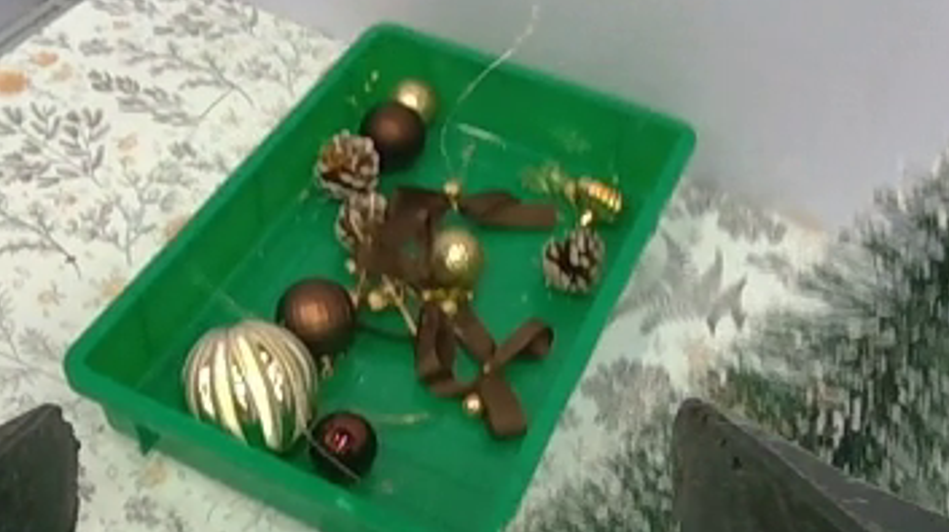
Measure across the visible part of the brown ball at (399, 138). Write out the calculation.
Actual size ≈ 4.5 cm
Edges: (379, 105), (413, 159)
Size in pixels = √((413 − 379)² + (159 − 105)²) = 64 px
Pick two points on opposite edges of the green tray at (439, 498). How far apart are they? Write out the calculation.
Actual size ≈ 24.5 cm
Edges: (218, 189), (582, 369)
Size in pixels = √((582 − 218)² + (369 − 189)²) = 406 px
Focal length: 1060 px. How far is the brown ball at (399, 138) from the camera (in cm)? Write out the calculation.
Distance from the camera = focal length × actual size / size in pixels = 1060 × 4.5 / 64 = 74.5 cm
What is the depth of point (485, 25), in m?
0.770
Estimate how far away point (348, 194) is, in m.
0.701
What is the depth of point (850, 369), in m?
0.231
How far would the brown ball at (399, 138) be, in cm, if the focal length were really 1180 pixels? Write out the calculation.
Distance from the camera = focal length × actual size / size in pixels = 1180 × 4.5 / 64 = 83.0 cm
